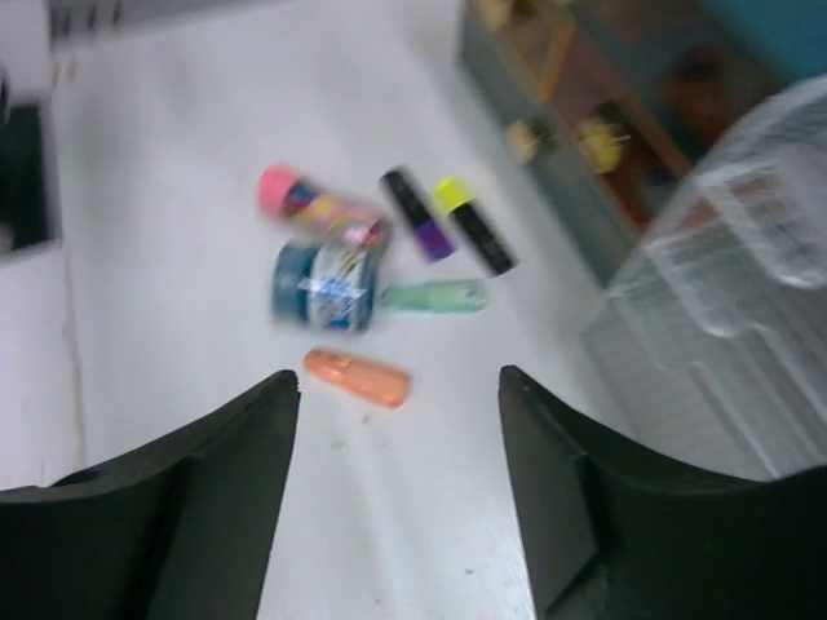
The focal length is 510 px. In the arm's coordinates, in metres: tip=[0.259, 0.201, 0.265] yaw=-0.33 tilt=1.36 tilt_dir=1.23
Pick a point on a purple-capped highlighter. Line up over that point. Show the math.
Purple-capped highlighter: pixel (432, 239)
Where the gripper would land: (392, 500)
Offset right in the image ≈ 0.032 m
Offset up in the image ≈ 0.213 m
Image right, in the arm's axes = (cos(yaw), sin(yaw)) = (cos(-0.33), sin(-0.33)) = (0.946, -0.324)
Image up, in the arm's axes = (-sin(yaw), cos(yaw)) = (0.324, 0.946)
Move = offset right × image right + offset up × image up = 0.032 × (0.946, -0.324) + 0.213 × (0.324, 0.946) = (0.099, 0.191) m
Goal = tip + move = (0.259, 0.201) + (0.099, 0.191) = (0.358, 0.392) m
Length of the move = √(0.099² + 0.191²) = 0.215 m
Lined up before the move (within 0.02 m)? 0.215 ≥ 0.02, so no
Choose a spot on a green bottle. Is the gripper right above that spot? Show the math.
Green bottle: pixel (434, 296)
Where the gripper would land: (392, 500)
Offset right in the image ≈ 0.033 m
Offset up in the image ≈ 0.158 m
Image right, in the arm's axes = (cos(yaw), sin(yaw)) = (cos(-0.33), sin(-0.33)) = (0.946, -0.324)
Image up, in the arm's axes = (-sin(yaw), cos(yaw)) = (0.324, 0.946)
Move = offset right × image right + offset up × image up = 0.033 × (0.946, -0.324) + 0.158 × (0.324, 0.946) = (0.082, 0.139) m
Goal = tip + move = (0.259, 0.201) + (0.082, 0.139) = (0.341, 0.340) m
Length of the move = √(0.082² + 0.139²) = 0.161 m
Lined up (within 0.02 m)? 0.161 ≥ 0.02, so no
